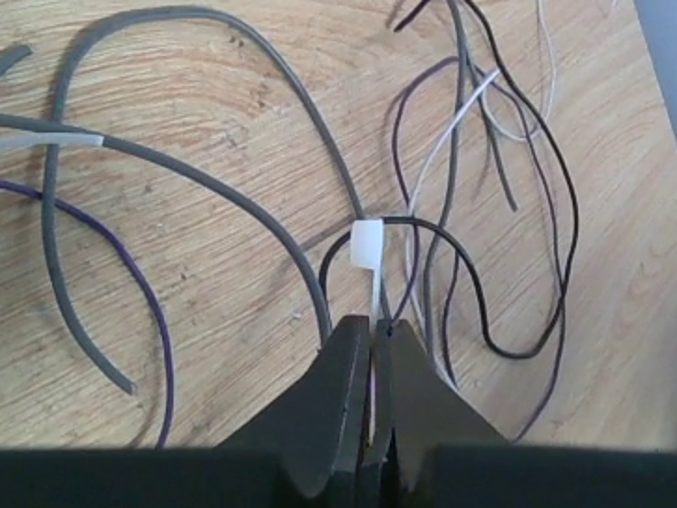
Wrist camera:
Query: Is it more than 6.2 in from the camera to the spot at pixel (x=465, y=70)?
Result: Yes
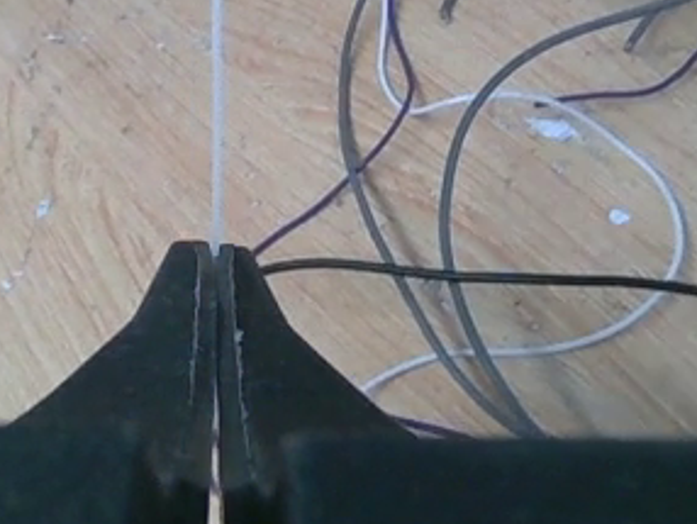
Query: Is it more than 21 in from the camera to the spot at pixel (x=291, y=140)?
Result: No
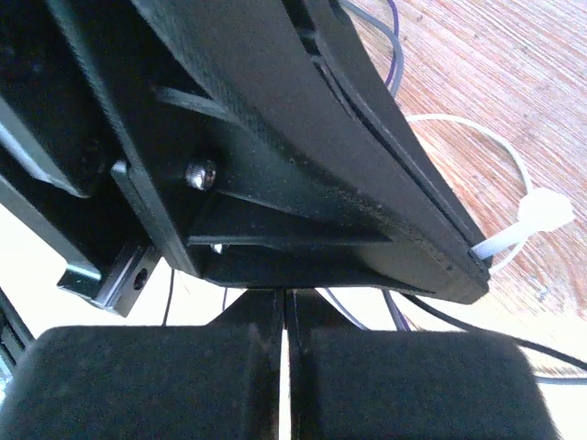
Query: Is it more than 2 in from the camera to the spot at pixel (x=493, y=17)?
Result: Yes
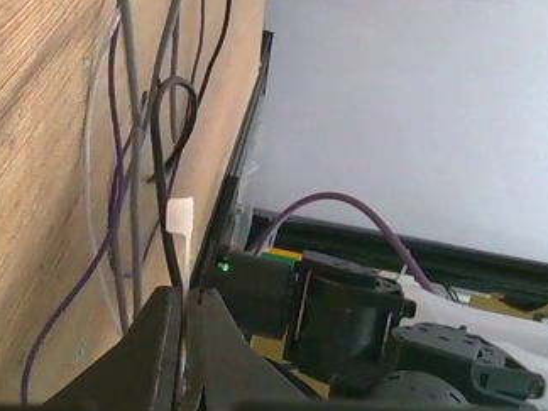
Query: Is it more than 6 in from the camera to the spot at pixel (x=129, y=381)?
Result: No
